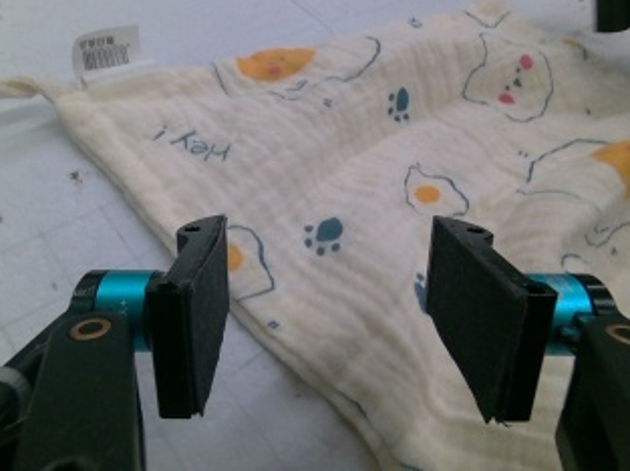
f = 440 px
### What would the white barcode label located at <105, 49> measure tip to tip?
Looks like 3.1 centimeters.

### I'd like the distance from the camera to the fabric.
21.7 centimeters from the camera.

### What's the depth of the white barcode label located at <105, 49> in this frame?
Somewhere near 19.8 centimeters.

